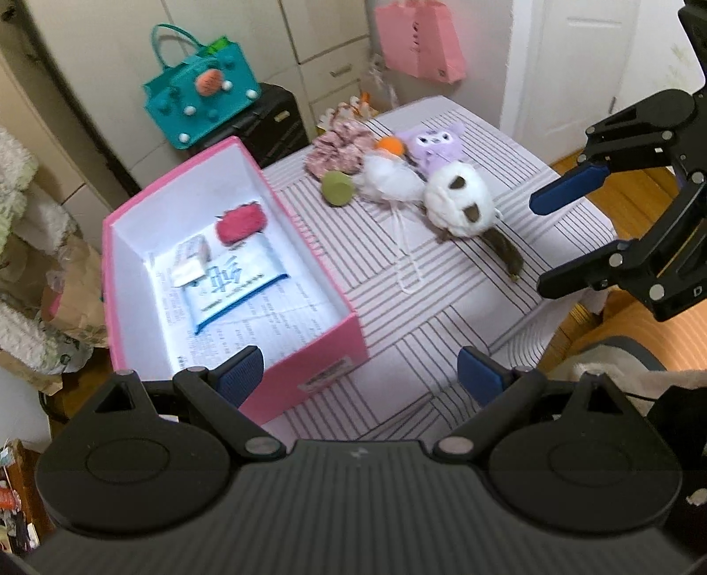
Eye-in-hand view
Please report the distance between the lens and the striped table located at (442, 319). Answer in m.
0.322 meters
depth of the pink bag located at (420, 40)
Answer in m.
0.828 meters
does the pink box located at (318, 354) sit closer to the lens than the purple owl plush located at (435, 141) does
yes
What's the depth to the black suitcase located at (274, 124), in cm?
88.9 centimeters
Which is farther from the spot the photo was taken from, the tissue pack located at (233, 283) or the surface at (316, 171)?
the surface at (316, 171)
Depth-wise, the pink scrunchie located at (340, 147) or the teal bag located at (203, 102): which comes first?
the pink scrunchie
